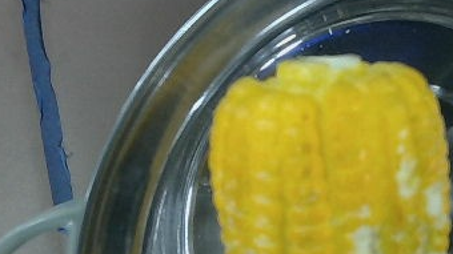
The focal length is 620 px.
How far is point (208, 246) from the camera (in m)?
0.258
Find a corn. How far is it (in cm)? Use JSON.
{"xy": [329, 168], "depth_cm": 11.8}
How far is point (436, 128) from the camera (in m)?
0.126
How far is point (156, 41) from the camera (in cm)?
31.0
